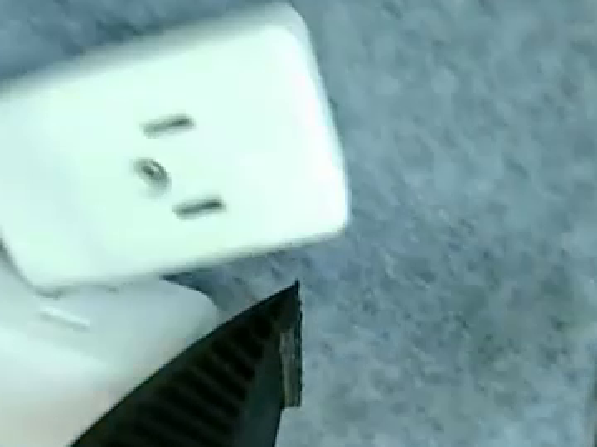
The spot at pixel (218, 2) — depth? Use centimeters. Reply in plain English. Measured from the camera, the spot at pixel (218, 2) is 11.0 centimeters away.
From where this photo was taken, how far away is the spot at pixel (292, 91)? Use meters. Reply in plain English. Relative to the camera, the spot at pixel (292, 91) sits at a depth of 0.096 meters.
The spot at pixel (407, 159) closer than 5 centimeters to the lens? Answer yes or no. No
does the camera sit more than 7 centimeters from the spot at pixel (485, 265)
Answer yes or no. Yes
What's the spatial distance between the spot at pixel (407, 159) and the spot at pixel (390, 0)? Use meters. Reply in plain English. Measured point to point, the spot at pixel (407, 159) and the spot at pixel (390, 0) are 0.025 meters apart.
